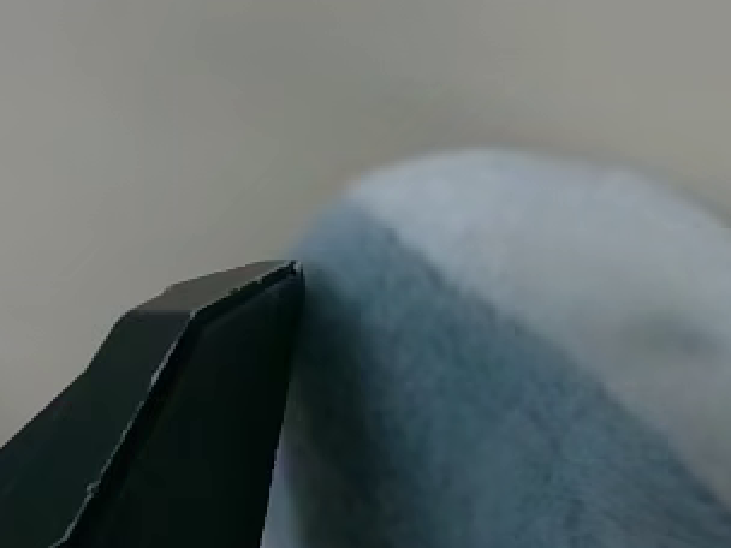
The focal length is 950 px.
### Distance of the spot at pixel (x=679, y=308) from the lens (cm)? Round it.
9 cm from the camera.

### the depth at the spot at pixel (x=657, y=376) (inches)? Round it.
That's 3 in.

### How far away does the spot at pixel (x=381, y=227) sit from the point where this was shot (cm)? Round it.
Approximately 10 cm.

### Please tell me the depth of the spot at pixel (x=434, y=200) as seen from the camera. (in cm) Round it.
10 cm, roughly.

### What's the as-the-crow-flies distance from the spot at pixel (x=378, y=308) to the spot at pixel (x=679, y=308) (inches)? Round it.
My estimate is 1 in.

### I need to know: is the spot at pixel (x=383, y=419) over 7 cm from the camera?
yes

